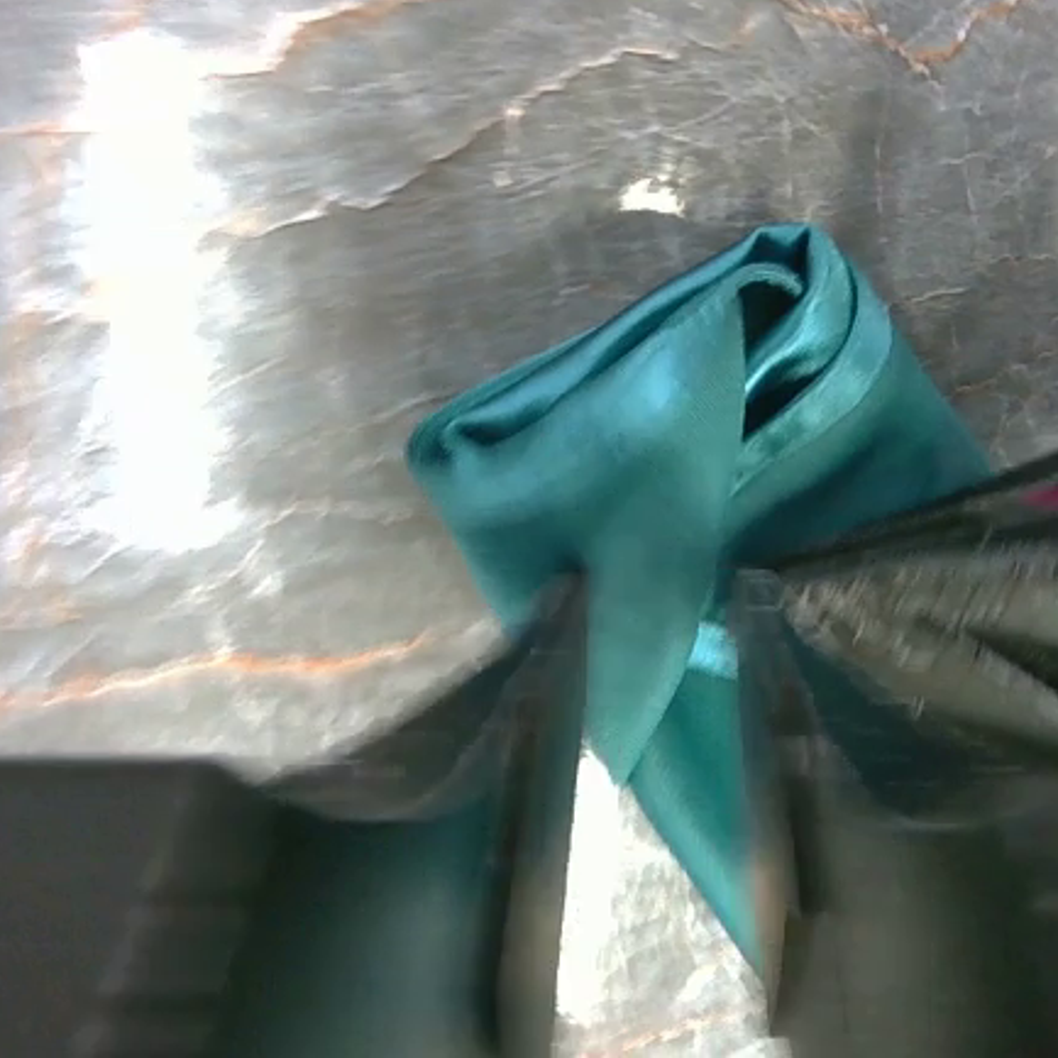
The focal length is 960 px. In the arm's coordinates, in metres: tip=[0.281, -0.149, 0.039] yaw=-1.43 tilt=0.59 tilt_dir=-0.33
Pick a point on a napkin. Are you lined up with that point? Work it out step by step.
Napkin: at (634, 436)
Going straight down, the gripper lands at: (659, 593)
Gap right in the picture ≈ -0.003 m
Gap up in the picture ≈ 0.027 m
Picture right, in the arm's axes = (cos(yaw), sin(yaw)) = (cos(-1.43), sin(-1.43)) = (0.140, -0.990)
Picture up, in the arm's axes = (-sin(yaw), cos(yaw)) = (0.990, 0.140)
Move = gap right × picture right + gap up × picture up = -0.003 × (0.140, -0.990) + 0.027 × (0.990, 0.140) = (0.026, 0.007) m
New position = tip + move = (0.281, -0.149) + (0.026, 0.007) = (0.307, -0.142) m
Distance to move = √(0.026² + 0.007²) = 0.027 m
Lined up (within 0.02 m)? 0.027 ≥ 0.02, so no
